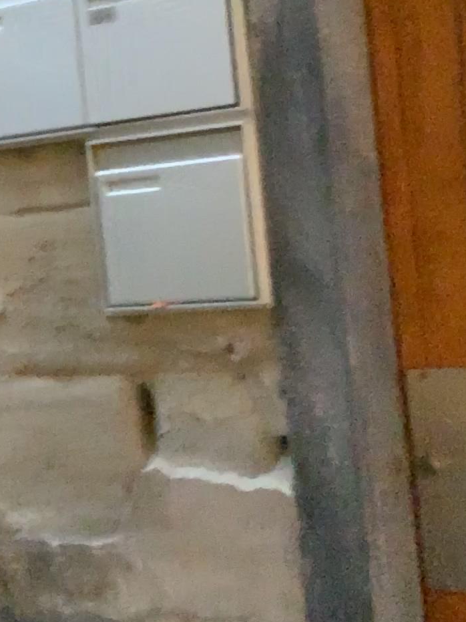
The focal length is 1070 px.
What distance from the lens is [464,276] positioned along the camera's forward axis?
6.47 ft

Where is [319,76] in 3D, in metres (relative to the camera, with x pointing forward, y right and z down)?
(1.80, 0.15, -0.40)

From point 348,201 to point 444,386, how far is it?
401mm

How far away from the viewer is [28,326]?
211cm

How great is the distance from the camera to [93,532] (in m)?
2.11

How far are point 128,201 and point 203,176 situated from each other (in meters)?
0.16

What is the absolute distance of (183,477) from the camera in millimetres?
2010

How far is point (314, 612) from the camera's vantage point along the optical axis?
6.27 feet

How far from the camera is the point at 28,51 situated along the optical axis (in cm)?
201

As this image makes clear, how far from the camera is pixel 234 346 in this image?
1.94 m

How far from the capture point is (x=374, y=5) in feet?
6.46

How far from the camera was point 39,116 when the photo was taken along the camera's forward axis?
1.98 meters

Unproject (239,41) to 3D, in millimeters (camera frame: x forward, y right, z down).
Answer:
(1828, 11, -465)

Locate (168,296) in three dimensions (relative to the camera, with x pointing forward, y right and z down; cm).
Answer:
(192, -12, -3)
